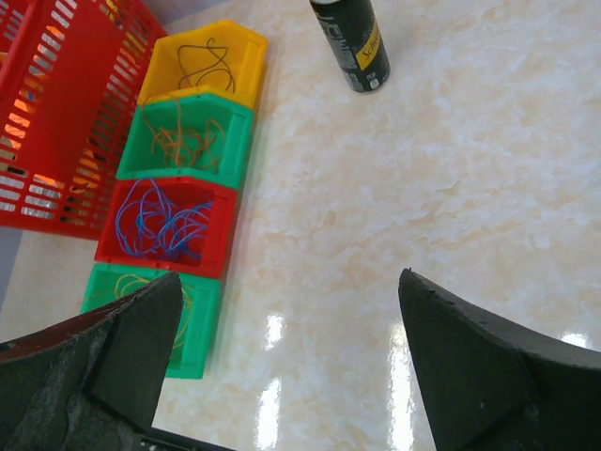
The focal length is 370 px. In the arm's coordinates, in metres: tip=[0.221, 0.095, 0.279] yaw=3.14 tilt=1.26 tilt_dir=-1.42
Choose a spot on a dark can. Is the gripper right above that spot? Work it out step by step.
Dark can: pixel (349, 23)
Spot straight below the gripper: (408, 329)
Offset right in the picture ≈ -0.006 m
Offset up in the picture ≈ 0.291 m
Picture right, in the arm's axes = (cos(yaw), sin(yaw)) = (cos(3.14), sin(3.14)) = (-1.000, 0.002)
Picture up, in the arm's axes = (-sin(yaw), cos(yaw)) = (-0.002, -1.000)
Move = offset right × picture right + offset up × picture up = -0.006 × (-1.000, 0.002) + 0.291 × (-0.002, -1.000) = (0.005, -0.291) m
New position = tip + move = (0.221, 0.095) + (0.005, -0.291) = (0.226, -0.196) m
Length of the move = √(0.005² + (-0.291)²) = 0.291 m
Lined up (within 0.02 m)? 0.291 ≥ 0.02, so no
